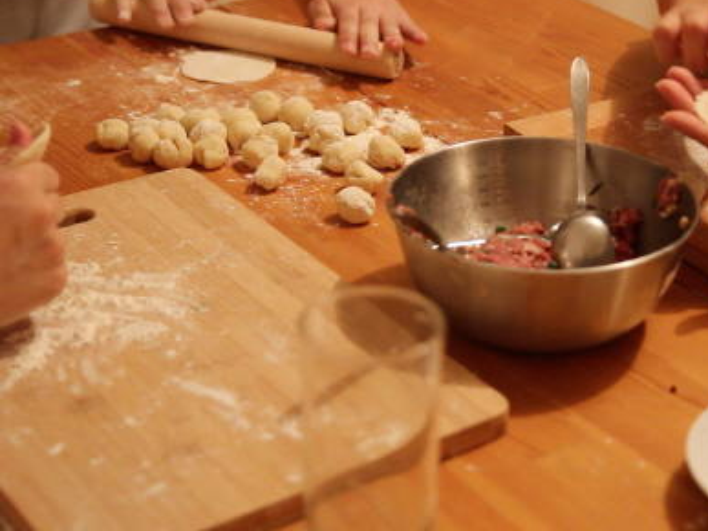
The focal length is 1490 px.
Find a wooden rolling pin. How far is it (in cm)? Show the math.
Position in the image: (255, 39)
Edge pixels: (90, 6), (401, 65)
Apparent size = sqrt((401 - 90)**2 + (65 - 6)**2) = 317 px
Actual size ~ 30.4 cm
Depth = focal length * actual size / apparent size = 1490 * 30.4 / 317 = 142.9 cm
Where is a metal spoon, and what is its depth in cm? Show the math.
Position in the image: (582, 222)
Edge pixels: (579, 57), (584, 266)
Apparent size = sqrt((584 - 579)**2 + (266 - 57)**2) = 209 px
Actual size ~ 14.2 cm
Depth = focal length * actual size / apparent size = 1490 * 14.2 / 209 = 101.2 cm
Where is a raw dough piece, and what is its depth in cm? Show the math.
Position in the image: (225, 66)
Edge pixels: (182, 65), (273, 66)
Apparent size = sqrt((273 - 182)**2 + (66 - 65)**2) = 91 px
Actual size ~ 8.7 cm
Depth = focal length * actual size / apparent size = 1490 * 8.7 / 91 = 142.5 cm
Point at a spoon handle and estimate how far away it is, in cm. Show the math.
Position in the image: (580, 125)
Edge pixels: (579, 57), (580, 211)
Apparent size = sqrt((580 - 579)**2 + (211 - 57)**2) = 154 px
Actual size ~ 11.5 cm
Depth = focal length * actual size / apparent size = 1490 * 11.5 / 154 = 111.3 cm
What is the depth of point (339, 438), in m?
0.817
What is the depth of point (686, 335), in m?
1.035
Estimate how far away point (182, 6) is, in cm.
146.5
